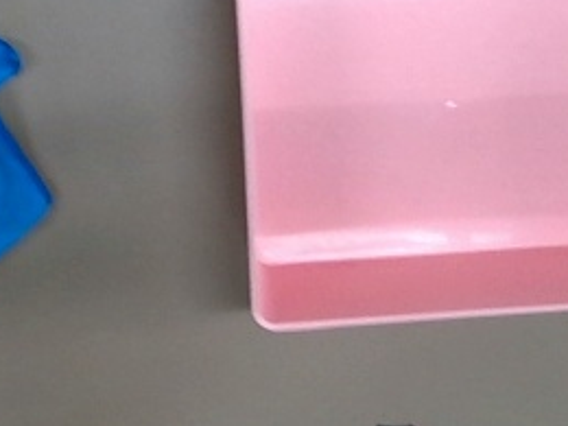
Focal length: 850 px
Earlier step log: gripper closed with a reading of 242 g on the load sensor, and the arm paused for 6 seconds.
How far is the pink bin seen at <494, 123> from me, looking through this camera? 63.6 cm
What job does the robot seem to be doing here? It may be tidying up by putting things into a container, though no action is clearly visible yet.
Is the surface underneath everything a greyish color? Yes, it's grey.
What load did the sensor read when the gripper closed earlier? 242 g
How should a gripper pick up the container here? Grip it by its thin raised rim and keep it level as it lifts.
Where along the depth axis is the spot at pixel <403, 206>, counting from the camera? 64.5 cm
